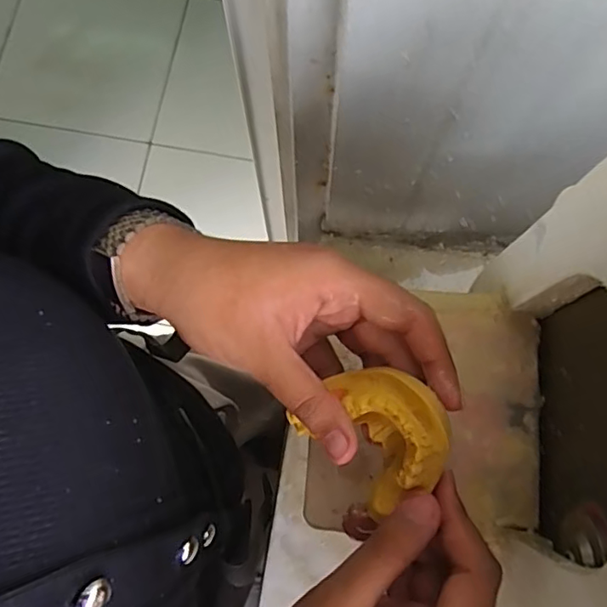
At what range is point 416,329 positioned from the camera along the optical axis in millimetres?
225

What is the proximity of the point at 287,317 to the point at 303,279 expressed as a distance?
0.017 meters

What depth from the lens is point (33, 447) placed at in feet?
0.588

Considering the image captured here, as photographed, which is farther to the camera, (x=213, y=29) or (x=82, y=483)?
(x=213, y=29)

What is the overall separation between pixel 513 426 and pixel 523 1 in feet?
0.641

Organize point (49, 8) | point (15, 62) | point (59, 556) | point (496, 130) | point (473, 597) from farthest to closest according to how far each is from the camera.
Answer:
point (49, 8), point (15, 62), point (496, 130), point (473, 597), point (59, 556)

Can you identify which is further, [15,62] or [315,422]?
[15,62]

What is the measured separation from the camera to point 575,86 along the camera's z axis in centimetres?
26.6

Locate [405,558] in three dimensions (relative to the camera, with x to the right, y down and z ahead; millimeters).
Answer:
(38, 96, 207)

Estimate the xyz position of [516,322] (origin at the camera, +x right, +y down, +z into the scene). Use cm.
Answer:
(11.4, 1.0, 29.5)

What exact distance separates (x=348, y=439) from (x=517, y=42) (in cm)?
18.3

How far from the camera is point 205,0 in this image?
1.289m

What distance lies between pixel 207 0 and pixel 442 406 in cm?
133.1

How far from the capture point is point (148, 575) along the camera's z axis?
0.653 ft

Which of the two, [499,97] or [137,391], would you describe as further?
[499,97]

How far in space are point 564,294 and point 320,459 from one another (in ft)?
0.470

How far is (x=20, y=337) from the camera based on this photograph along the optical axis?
0.189 m

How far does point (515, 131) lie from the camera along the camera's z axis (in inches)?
12.17

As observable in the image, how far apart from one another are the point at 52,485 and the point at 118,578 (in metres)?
0.039

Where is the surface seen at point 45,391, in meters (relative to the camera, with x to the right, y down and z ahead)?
(-0.088, 0.030, 0.187)

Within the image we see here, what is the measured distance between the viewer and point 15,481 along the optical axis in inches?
6.82

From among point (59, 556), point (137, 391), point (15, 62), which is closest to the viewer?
point (59, 556)

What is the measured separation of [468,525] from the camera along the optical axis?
0.704 feet
